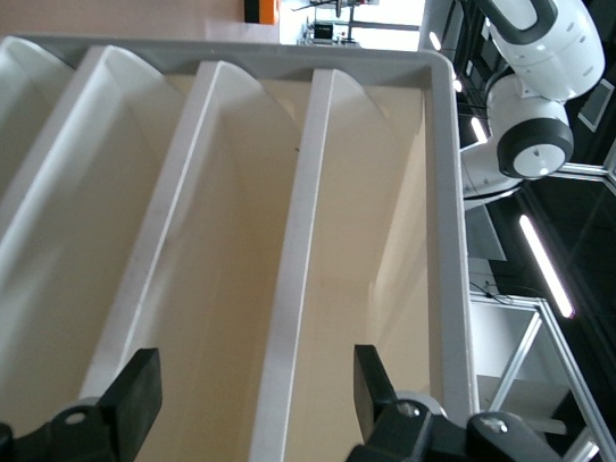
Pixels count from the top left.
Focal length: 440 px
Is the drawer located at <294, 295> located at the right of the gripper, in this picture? Yep.
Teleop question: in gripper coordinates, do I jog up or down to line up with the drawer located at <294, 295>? Up.
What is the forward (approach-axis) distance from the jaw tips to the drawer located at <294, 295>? 1.8 cm.
